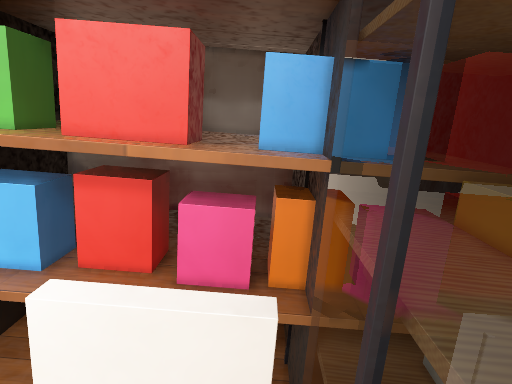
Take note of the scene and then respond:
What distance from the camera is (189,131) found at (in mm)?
1035

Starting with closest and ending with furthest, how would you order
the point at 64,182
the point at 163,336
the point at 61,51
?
the point at 163,336, the point at 61,51, the point at 64,182

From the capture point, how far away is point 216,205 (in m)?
1.098

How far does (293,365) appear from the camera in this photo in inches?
51.68

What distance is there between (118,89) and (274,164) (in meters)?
0.532

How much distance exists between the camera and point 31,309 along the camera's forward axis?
19.08 inches

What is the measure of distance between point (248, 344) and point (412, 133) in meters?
0.381

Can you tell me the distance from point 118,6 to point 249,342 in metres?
1.269

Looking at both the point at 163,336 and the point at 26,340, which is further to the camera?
the point at 26,340

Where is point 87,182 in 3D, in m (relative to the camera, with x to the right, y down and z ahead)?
(-0.597, -0.034, 1.141)

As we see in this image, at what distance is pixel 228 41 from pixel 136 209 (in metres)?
0.998

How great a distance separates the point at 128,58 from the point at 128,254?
2.233ft

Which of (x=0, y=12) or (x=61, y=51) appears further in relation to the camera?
(x=0, y=12)

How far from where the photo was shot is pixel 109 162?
195.6 centimetres

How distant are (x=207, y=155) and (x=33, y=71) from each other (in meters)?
0.757

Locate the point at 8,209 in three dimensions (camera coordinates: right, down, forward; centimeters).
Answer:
(-85.9, 6.1, 111.7)

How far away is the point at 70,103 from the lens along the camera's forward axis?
99.7cm

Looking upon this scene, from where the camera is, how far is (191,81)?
3.305 feet

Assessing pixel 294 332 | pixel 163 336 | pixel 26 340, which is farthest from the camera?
pixel 26 340

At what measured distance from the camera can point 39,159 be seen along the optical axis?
1710 mm

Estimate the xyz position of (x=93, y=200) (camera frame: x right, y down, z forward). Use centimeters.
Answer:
(-58.3, 3.0, 115.5)

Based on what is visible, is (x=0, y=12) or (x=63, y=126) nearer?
(x=63, y=126)

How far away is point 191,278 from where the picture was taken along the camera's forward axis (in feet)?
3.769
